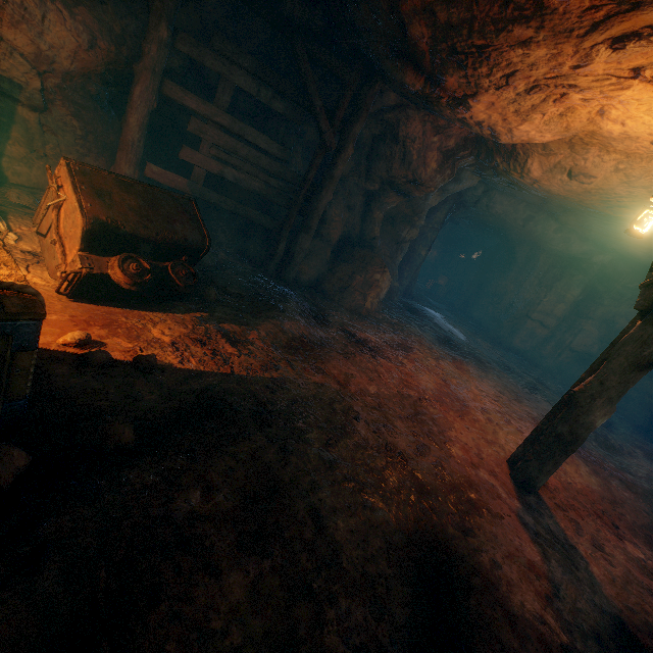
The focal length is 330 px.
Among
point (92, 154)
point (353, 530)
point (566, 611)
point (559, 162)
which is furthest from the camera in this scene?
point (559, 162)

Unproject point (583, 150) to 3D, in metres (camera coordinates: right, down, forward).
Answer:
(4.82, -3.30, 6.13)

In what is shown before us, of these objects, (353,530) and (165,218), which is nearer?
(353,530)

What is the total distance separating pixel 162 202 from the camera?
397 centimetres

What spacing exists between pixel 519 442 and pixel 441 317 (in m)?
7.85

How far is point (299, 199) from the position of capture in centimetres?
675

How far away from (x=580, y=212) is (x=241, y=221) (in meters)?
10.6

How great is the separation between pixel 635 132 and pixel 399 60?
378cm

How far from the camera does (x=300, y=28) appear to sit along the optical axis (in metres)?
5.45

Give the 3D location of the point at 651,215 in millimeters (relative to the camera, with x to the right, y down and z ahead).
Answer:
(4541, -1547, 4562)

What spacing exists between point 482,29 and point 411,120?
4.05 meters

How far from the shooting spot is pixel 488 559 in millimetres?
2932

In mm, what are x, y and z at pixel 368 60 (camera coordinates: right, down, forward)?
(765, -4805, 5902)

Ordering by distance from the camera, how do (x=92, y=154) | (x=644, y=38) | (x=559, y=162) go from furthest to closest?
(x=559, y=162) → (x=92, y=154) → (x=644, y=38)

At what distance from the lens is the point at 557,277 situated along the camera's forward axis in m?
13.6

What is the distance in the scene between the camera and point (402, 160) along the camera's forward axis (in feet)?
26.6

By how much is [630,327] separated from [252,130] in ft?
21.5

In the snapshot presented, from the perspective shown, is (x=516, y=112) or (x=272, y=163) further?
(x=272, y=163)

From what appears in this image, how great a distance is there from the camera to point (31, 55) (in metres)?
4.63

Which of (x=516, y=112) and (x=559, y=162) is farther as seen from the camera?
(x=559, y=162)

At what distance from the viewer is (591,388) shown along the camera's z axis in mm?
3883

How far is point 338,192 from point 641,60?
243 inches

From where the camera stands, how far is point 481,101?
4965 millimetres
